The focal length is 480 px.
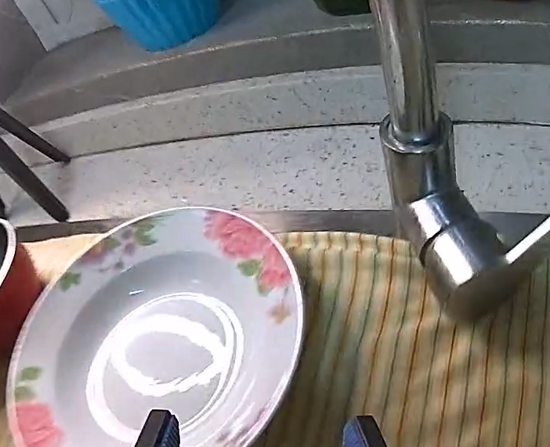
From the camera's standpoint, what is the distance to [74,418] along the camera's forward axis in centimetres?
23.7

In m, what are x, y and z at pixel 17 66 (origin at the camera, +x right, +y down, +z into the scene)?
(-0.301, -0.199, 0.500)

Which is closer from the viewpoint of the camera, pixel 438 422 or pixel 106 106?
pixel 438 422

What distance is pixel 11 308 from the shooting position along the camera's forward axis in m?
0.282

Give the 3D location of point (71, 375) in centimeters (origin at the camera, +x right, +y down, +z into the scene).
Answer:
(-12.1, 8.7, 25.9)

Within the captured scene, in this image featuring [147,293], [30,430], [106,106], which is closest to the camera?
[30,430]

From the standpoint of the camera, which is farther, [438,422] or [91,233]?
[91,233]

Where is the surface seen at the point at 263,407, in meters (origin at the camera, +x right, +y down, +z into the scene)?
(-0.005, 0.077, 0.193)

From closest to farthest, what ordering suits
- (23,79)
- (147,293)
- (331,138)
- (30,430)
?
(30,430), (147,293), (331,138), (23,79)

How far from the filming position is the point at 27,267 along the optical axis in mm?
304

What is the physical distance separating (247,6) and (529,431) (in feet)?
1.282

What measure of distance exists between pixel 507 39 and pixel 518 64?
21mm

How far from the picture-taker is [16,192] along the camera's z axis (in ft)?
1.656

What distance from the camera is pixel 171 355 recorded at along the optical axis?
0.842ft

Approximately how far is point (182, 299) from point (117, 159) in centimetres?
24.3

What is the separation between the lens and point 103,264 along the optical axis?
11.48 inches

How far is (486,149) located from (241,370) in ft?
0.781

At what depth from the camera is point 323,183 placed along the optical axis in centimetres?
35.6

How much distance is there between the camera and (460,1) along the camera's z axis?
0.315 meters

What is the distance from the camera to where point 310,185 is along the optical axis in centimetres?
35.9

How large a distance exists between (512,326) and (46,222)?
414mm

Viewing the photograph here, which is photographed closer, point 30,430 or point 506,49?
point 30,430

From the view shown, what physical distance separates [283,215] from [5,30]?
0.416 meters
